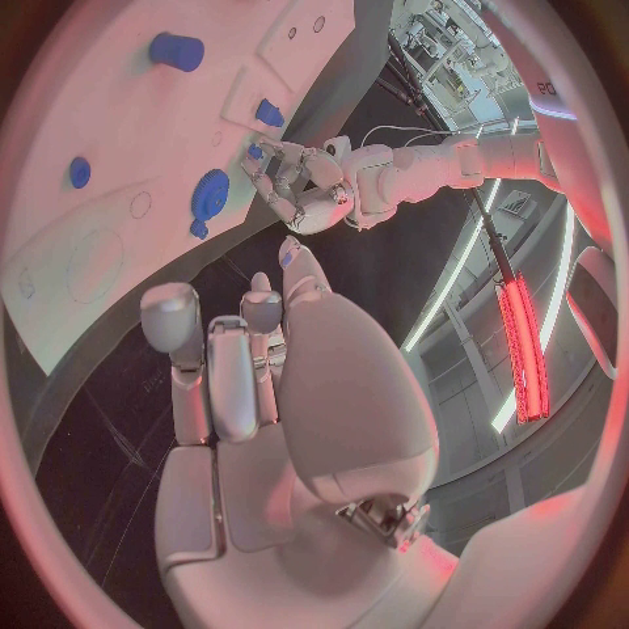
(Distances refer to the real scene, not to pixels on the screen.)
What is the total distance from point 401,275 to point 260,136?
953mm

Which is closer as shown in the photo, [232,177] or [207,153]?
[207,153]

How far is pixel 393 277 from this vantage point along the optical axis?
3.092ft

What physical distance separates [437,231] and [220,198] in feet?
3.667

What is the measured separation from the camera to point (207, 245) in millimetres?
291

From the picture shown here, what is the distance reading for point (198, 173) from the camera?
0.161m

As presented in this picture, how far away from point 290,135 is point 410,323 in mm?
1131

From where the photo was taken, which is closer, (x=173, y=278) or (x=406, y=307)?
(x=173, y=278)

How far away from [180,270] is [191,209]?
9.8 cm

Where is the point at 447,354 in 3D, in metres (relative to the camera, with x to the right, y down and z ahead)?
(2.246, 0.524, 2.299)

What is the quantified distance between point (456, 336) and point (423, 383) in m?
0.821

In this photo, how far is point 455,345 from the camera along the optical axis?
2.198 m

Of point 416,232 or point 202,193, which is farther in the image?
point 416,232

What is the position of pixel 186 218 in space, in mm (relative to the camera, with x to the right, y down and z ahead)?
(-162, -103, 191)

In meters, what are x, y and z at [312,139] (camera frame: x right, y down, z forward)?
(0.012, -0.395, 0.408)

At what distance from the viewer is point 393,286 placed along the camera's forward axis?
962 mm

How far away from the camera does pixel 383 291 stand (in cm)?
97.1

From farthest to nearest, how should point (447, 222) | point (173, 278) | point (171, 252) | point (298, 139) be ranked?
point (447, 222) → point (298, 139) → point (173, 278) → point (171, 252)

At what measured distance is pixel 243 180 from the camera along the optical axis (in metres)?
0.259

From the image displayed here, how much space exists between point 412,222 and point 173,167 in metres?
1.035

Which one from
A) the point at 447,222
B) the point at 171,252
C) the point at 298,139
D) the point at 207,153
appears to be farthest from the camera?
the point at 447,222

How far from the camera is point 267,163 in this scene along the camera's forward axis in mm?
298

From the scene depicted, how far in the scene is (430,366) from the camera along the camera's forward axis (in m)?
2.531
